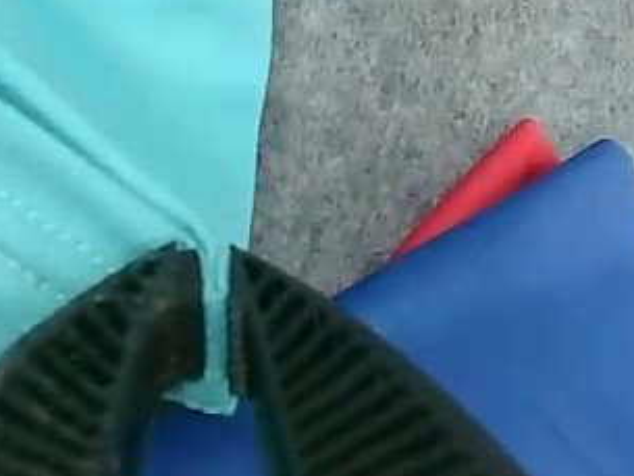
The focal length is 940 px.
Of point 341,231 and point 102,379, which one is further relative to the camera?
point 341,231

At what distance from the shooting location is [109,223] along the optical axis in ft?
0.478

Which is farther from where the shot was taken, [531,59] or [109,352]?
[531,59]

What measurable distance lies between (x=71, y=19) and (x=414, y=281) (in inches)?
3.38

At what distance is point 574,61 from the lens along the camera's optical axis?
231mm

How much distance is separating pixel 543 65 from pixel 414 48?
0.118 feet

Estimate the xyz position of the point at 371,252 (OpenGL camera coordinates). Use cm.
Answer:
(1.2, -0.3, -21.2)

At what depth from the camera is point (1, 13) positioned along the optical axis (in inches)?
5.79

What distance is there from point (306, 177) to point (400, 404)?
0.104m

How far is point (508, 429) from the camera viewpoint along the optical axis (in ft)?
0.669

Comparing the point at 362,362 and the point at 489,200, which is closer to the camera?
the point at 362,362

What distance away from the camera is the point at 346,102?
205mm

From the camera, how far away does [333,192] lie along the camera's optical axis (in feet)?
0.674

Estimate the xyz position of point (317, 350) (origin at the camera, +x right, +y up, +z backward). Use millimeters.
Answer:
(0, -13, -111)

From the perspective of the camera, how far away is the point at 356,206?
20.8 centimetres

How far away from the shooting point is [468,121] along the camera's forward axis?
0.220 meters

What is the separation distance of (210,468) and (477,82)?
0.345 ft
